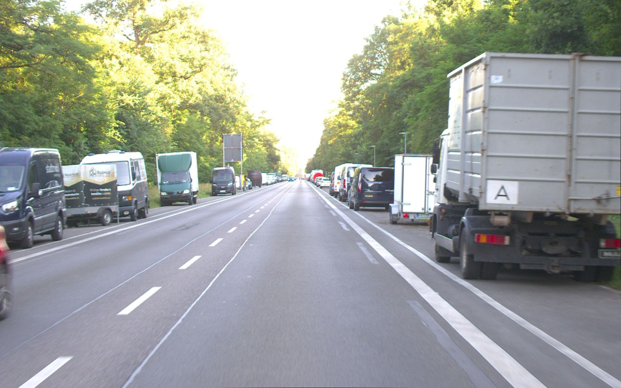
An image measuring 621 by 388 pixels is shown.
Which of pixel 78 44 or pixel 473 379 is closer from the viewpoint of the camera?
pixel 473 379

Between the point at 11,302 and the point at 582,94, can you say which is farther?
the point at 582,94

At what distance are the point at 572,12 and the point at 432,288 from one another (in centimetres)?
2323

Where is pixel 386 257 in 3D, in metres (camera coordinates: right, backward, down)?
(1.48, -21.09, 1.28)

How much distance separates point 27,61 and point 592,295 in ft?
142

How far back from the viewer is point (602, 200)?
1446 centimetres

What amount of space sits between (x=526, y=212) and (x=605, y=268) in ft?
5.98

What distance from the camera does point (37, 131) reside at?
56.2 m

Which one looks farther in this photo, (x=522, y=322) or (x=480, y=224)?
(x=480, y=224)

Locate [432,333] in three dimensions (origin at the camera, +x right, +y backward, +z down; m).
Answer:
(1.23, -11.02, 1.42)

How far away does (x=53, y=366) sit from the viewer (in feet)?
30.0

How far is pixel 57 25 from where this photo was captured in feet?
154

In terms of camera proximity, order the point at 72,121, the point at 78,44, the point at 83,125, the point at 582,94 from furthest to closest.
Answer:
1. the point at 83,125
2. the point at 72,121
3. the point at 78,44
4. the point at 582,94

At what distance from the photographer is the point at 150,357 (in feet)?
31.1

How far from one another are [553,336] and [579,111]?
4299 millimetres

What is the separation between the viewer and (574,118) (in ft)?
47.2

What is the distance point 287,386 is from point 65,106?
55533 mm

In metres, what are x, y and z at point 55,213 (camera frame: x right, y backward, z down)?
(-6.26, -27.39, 0.56)

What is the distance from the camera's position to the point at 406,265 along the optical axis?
769 inches

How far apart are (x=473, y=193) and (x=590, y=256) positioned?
200 centimetres

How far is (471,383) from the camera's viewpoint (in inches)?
326

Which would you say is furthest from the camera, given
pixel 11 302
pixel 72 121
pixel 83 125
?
pixel 83 125

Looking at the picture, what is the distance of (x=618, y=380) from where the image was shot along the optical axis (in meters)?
8.62
